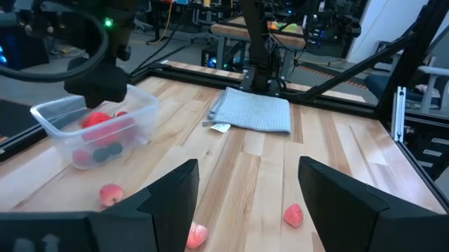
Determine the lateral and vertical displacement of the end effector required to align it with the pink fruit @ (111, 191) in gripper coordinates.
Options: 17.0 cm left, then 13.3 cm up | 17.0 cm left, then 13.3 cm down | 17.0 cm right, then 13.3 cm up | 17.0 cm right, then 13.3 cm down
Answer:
17.0 cm left, then 13.3 cm down
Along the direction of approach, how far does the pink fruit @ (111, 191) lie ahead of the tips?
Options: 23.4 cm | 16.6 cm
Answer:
16.6 cm
